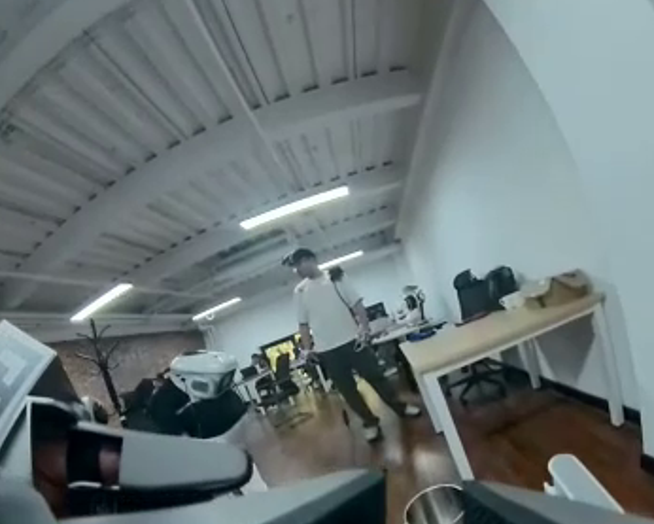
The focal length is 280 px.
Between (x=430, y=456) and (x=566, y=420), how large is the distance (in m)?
0.921

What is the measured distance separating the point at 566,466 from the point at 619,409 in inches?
58.73

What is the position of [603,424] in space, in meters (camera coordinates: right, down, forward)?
(1.406, 0.815, 0.851)

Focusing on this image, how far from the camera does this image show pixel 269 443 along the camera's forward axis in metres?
3.266

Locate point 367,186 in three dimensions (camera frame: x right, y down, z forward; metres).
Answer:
(0.551, -1.105, 4.221)

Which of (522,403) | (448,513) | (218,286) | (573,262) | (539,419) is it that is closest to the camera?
(448,513)

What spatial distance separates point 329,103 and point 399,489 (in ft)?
9.654

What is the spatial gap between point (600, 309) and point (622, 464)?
75.8cm

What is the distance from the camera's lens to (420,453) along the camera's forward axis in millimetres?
1591

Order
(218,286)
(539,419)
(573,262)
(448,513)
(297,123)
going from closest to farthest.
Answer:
(448,513)
(573,262)
(539,419)
(297,123)
(218,286)

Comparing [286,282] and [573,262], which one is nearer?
[573,262]

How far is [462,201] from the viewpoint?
7.965 ft

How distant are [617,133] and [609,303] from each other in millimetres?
835

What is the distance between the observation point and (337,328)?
252.8cm

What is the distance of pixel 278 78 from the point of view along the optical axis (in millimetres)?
2378

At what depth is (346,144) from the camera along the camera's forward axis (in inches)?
139.12

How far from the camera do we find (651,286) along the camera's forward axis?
506 mm

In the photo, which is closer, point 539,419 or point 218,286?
point 539,419

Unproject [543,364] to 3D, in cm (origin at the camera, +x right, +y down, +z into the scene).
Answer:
(157.0, 71.7, 159.5)

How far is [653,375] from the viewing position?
0.488 metres

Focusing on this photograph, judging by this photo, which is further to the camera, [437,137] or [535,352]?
[437,137]

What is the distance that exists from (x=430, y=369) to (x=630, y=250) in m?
0.868

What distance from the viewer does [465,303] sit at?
2508 millimetres
